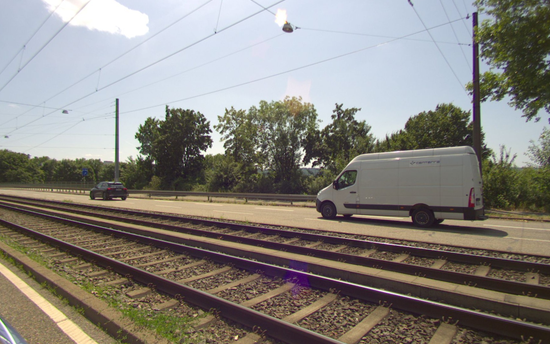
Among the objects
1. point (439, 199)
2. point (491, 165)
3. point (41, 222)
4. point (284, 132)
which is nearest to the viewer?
point (491, 165)

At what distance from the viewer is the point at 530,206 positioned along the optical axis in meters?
9.47

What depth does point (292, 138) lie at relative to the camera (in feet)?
96.8

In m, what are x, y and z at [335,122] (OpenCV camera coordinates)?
(6.43, -5.21, 34.64)

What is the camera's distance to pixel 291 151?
31.4 m

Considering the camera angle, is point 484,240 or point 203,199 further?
point 203,199

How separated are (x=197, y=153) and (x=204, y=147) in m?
1.92

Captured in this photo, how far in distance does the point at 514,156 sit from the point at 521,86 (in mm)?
13193

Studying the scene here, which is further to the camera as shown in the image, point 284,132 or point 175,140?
point 175,140

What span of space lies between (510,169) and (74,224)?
45.5 ft

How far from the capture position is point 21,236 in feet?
27.8

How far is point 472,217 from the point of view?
10392 mm

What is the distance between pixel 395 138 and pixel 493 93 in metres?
20.2

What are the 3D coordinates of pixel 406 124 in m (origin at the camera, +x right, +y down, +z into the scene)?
(15.98, -5.65, 39.80)

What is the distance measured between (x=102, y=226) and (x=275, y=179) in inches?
938

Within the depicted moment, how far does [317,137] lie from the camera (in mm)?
29158

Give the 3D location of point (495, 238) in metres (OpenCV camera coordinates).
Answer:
(6.05, 1.77, 9.08)

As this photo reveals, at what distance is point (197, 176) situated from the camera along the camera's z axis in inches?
1435

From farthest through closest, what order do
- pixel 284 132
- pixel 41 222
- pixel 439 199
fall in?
pixel 284 132, pixel 41 222, pixel 439 199

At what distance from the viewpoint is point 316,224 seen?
12.1 meters

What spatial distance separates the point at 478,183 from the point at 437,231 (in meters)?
1.91

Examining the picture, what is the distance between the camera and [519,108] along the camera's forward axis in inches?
872

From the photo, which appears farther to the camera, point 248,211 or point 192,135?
point 192,135
